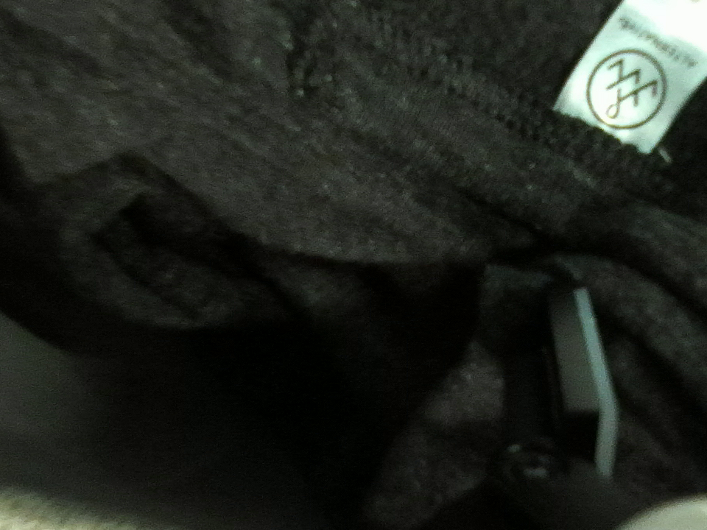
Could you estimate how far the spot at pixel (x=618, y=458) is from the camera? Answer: About 0.135 meters
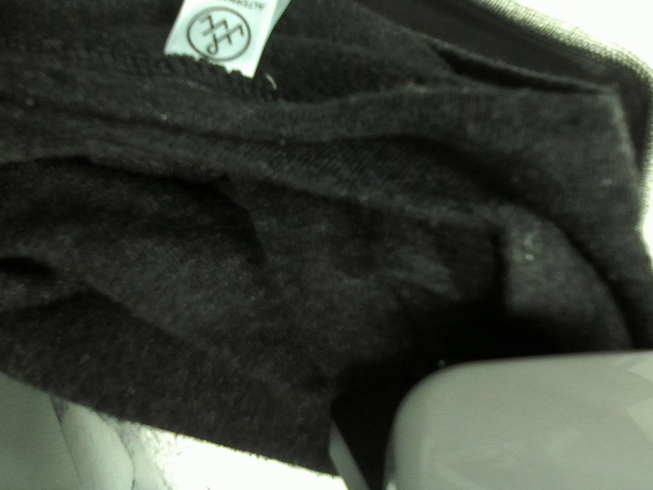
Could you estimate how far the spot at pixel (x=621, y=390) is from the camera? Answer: About 0.075 meters
